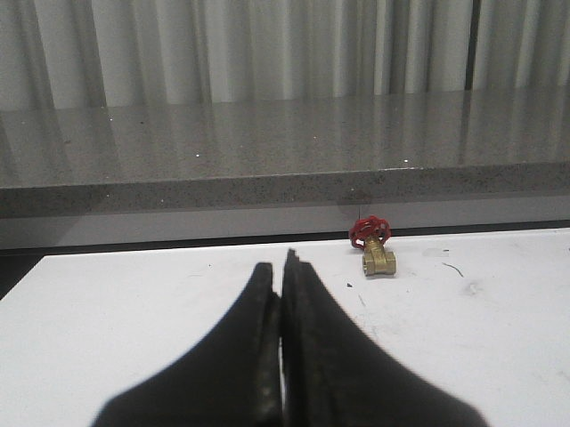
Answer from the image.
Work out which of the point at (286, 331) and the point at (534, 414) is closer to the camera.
The point at (286, 331).
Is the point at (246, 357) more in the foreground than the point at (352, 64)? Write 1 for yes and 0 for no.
1
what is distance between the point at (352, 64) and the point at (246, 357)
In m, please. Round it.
Roughly 1.14 metres.
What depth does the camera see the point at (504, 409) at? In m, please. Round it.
Roughly 0.32 metres.
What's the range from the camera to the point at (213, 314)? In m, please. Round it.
Roughly 0.44 metres.
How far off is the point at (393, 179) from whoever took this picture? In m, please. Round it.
Roughly 0.56 metres.
